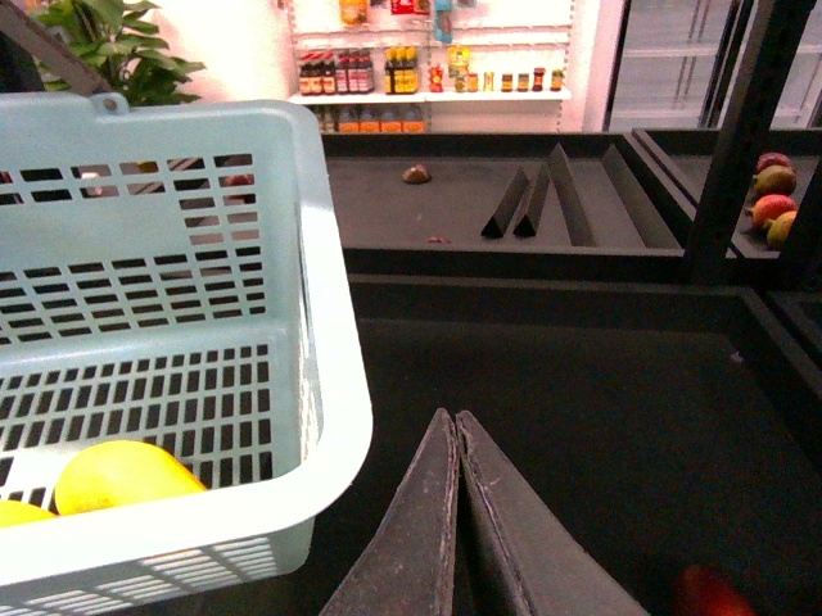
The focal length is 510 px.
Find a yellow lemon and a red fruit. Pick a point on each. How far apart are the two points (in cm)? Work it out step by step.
Yellow lemon: at (116, 474), depth ≈ 30.0 cm
Red fruit: at (772, 205), depth ≈ 98.7 cm
Offset in the image plane ≈ 93.0 cm
Depth offset = 98.7 − 30.0 = 68.7 cm
Distance = √(offset in the image plane² + depth offset²) = √(93.0² + 68.7²) = 115.6 cm
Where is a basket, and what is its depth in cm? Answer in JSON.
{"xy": [177, 315], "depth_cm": 42.4}
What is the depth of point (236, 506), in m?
0.16
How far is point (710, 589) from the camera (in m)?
0.42
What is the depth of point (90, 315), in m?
0.41
